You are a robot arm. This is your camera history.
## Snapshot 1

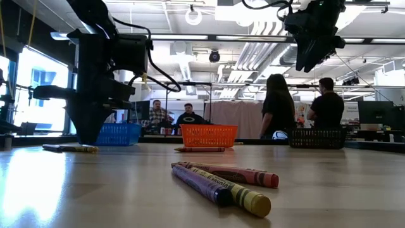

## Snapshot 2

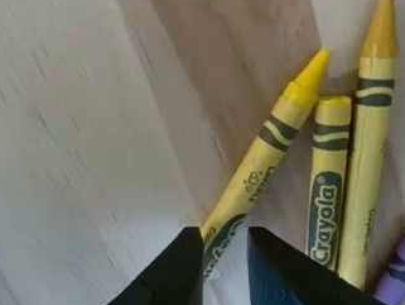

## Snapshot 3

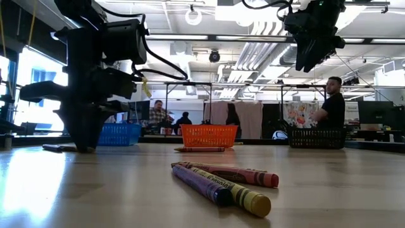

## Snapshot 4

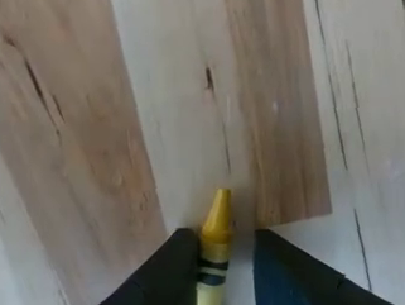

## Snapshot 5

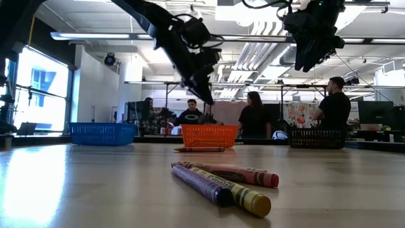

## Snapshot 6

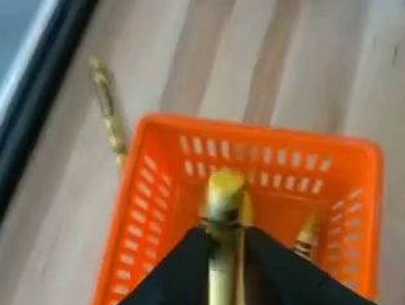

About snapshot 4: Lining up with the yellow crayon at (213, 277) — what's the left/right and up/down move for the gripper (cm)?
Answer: 0.4 centimeters left, 0.3 centimeters down
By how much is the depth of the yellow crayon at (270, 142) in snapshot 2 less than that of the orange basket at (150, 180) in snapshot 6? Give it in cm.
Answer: 11.3 centimeters
